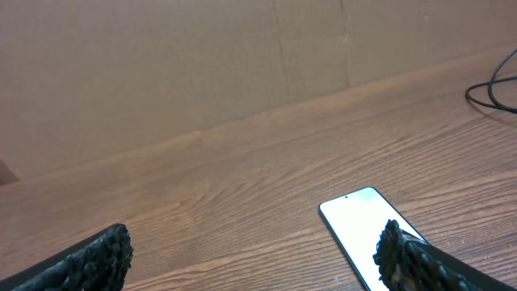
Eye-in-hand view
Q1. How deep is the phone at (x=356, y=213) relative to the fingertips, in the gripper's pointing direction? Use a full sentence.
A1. To be level with the phone, the gripper must still advance 16.2 cm.

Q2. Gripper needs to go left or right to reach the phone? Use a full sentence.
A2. To reach the phone, the hand has to go right.

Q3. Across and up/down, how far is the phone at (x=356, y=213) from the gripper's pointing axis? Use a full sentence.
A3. The alignment correction needed for the phone at (x=356, y=213) in the tool frame is 11.1 cm to the right and 12.7 cm down.

